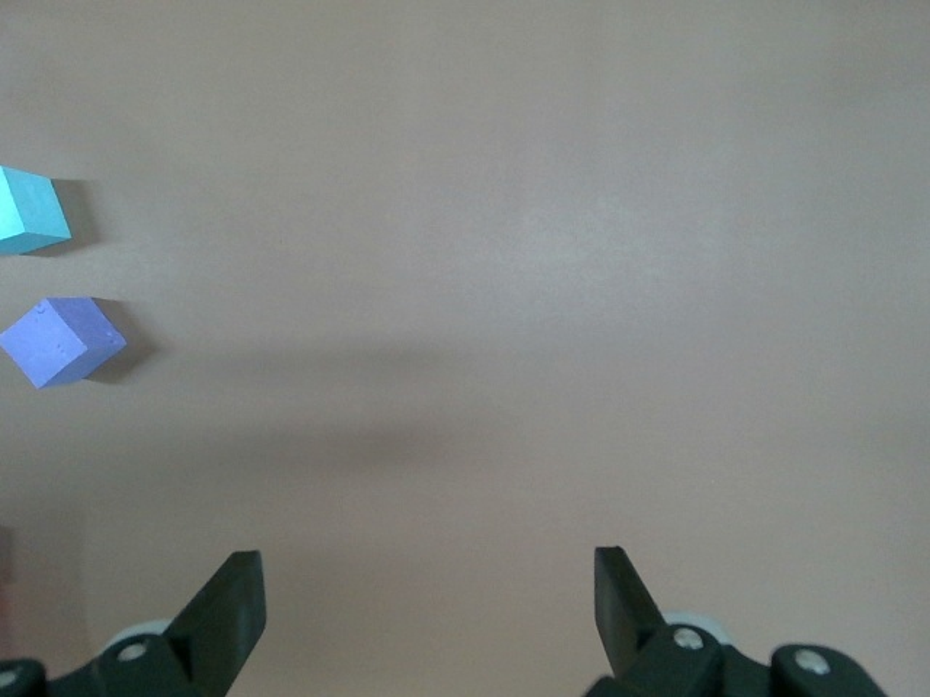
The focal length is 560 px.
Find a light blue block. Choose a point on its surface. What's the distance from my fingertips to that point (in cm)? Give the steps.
Where the fingertips would meet: pixel (431, 555), depth ≈ 16.4 cm
Light blue block: pixel (34, 224), depth ≈ 50.7 cm
Ahead = object depth − fingertip depth = 50.7 − 16.4 = 34.3 cm
Right of the fingertips ≈ -38.5 cm
Down from the fingertips ≈ -17.5 cm
Total distance = √(ahead² + right² + down²) = √(34.3² + (-38.5)² + (-17.5)²) = 54.5 cm
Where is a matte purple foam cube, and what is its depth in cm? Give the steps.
Pixel: (63, 340)
Edges: (33, 307), (88, 375)
Apparent span = √((88 − 33)² + (375 − 307)²) = 87 px
Actual span ≈ 8.0 cm
Distance from the camera = focal length × actual span / apparent span = 560 × 8.0 / 87 = 51.5 cm
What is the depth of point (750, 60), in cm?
52.9
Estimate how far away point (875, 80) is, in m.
0.53
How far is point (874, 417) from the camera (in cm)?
56.2
